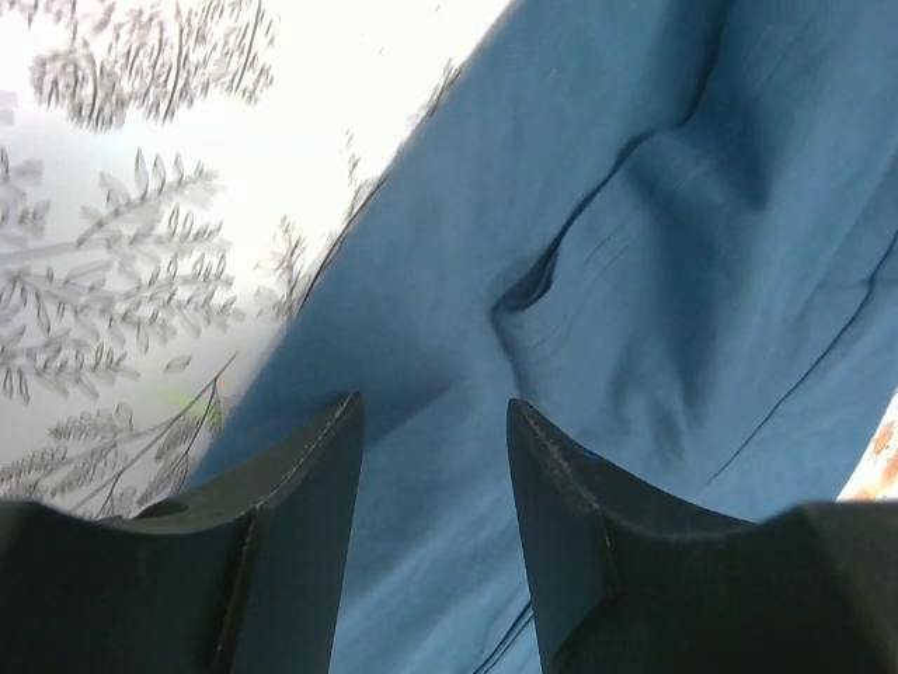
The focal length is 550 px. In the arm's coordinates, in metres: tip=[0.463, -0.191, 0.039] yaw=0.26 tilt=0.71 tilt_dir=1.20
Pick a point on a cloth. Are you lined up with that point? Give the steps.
Cloth: pixel (632, 235)
Spot straight below the gripper: (412, 390)
Gap right in the image ≈ 0.073 m
Gap up in the image ≈ 0.041 m
Image right, in the arm's axes = (cos(yaw), sin(yaw)) = (cos(0.26), sin(0.26)) = (0.966, 0.257)
Image up, in the arm's axes = (-sin(yaw), cos(yaw)) = (-0.257, 0.966)
Move = gap right × image right + gap up × image up = 0.073 × (0.966, 0.257) + 0.041 × (-0.257, 0.966) = (0.060, 0.058) m
Target = tip + move = (0.463, -0.191) + (0.060, 0.058) = (0.523, -0.133) m
Distance to move = √(0.060² + 0.058²) = 0.083 m
Lined up (within 0.02 m)? 0.083 ≥ 0.02, so no
